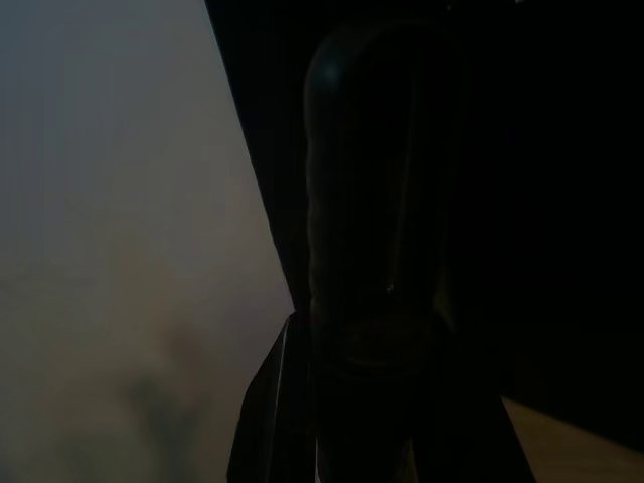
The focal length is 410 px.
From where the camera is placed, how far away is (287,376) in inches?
2.84

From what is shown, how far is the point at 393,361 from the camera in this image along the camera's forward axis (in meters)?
0.073

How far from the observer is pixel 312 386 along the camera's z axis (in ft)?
0.238

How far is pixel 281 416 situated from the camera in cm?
6.8

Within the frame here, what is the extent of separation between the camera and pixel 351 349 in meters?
0.073

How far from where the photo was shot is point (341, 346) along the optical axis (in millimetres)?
74

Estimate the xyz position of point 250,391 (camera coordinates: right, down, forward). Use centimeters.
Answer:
(-1.3, 2.8, 7.4)

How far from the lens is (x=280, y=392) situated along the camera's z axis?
7.0 cm

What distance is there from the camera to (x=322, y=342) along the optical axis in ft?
0.246

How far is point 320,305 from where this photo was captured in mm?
71

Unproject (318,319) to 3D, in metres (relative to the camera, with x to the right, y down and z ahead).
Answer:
(-0.001, 0.015, 0.074)

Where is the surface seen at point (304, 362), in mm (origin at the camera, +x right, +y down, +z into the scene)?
(-3, 23, 75)
